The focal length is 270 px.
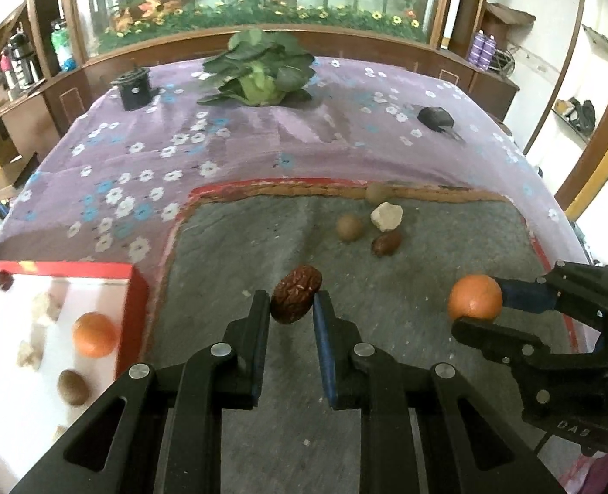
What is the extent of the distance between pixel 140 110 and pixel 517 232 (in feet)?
1.880

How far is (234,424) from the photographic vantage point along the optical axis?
13.2 centimetres

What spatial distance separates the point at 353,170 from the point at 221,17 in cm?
116.8

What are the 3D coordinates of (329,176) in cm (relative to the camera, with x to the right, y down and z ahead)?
(2.5, -6.9, 25.9)

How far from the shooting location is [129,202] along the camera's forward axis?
0.231 m

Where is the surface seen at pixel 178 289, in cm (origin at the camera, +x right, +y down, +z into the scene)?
(-9.1, 3.2, 18.0)

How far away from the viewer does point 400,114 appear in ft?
1.211

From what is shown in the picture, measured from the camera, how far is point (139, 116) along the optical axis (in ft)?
1.095

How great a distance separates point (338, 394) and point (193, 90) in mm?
493

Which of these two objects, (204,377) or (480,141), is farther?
(480,141)

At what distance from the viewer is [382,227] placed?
0.720ft

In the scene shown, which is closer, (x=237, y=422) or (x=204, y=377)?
(x=204, y=377)

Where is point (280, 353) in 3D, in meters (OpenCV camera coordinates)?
(-0.014, 0.068, 0.163)

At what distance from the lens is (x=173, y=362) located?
14.9 centimetres

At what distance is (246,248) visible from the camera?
205mm

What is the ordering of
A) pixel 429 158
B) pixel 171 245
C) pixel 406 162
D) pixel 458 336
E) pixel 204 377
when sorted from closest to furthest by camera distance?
pixel 204 377 < pixel 458 336 < pixel 171 245 < pixel 406 162 < pixel 429 158

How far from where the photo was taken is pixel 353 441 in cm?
13.2

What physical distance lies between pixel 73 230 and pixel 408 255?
33.1 centimetres

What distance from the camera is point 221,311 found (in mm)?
175

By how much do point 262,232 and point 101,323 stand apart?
141 mm

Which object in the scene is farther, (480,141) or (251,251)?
(480,141)

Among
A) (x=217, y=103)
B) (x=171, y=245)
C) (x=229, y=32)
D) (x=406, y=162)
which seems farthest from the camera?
(x=229, y=32)

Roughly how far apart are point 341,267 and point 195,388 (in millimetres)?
157
